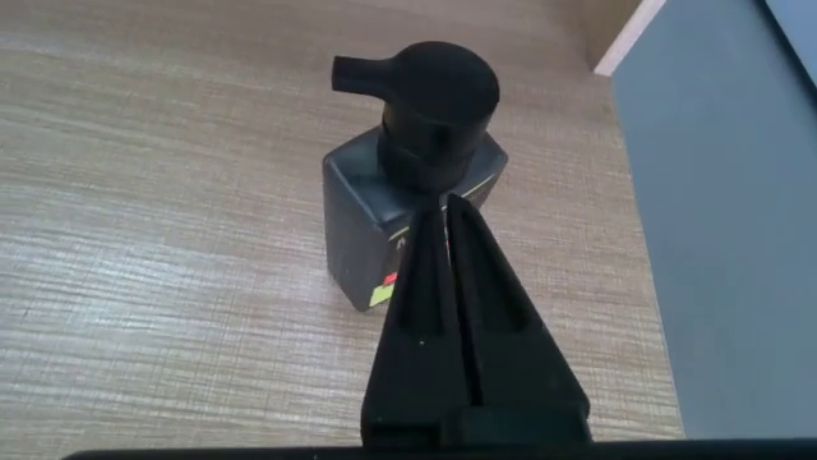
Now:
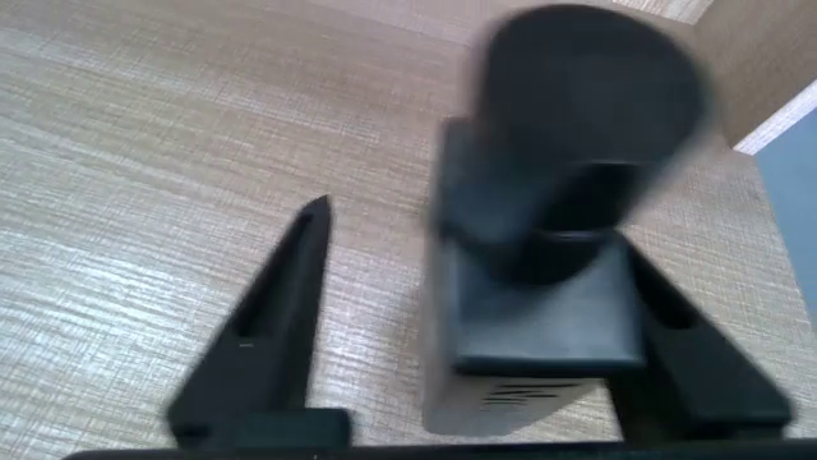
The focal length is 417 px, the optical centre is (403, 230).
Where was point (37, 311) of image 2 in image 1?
[55, 239]
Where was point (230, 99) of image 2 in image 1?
[175, 69]
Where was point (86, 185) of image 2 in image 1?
[71, 148]
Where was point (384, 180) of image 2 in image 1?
[307, 123]
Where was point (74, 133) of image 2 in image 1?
[52, 108]
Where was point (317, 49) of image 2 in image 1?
[243, 20]
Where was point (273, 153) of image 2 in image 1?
[216, 110]
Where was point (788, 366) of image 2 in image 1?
[612, 227]
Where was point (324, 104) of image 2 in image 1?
[253, 66]
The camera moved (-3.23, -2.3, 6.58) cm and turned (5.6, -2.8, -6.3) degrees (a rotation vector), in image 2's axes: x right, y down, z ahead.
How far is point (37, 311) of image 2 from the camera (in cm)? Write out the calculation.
In image 1: (55, 239)
Lens distortion: small
Without the rotation = (55, 239) rotated by (-5.6, 2.8, 6.3) degrees = (86, 243)
Disparity in y = 243 − 311 = -68 px
Pixels from centre = 243 − 230 = 13 px
Depth = (focal length × move down − pixels from centre × move ahead) / disparity = (417 × (-2.3) − 13 × 6.58) / (-68) = (-959.1 − 85.54) / (-68) = -1044.64 / (-68) = 15.4 cm
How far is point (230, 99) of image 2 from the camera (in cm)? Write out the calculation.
In image 1: (175, 69)
Lens distortion: small
Without the rotation = (175, 69) rotated by (-5.6, 2.8, 6.3) degrees = (224, 96)
Disparity in x = 224 − 230 = -6 px, too small to triangulate
Estimated depth ≈ 21.6 cm
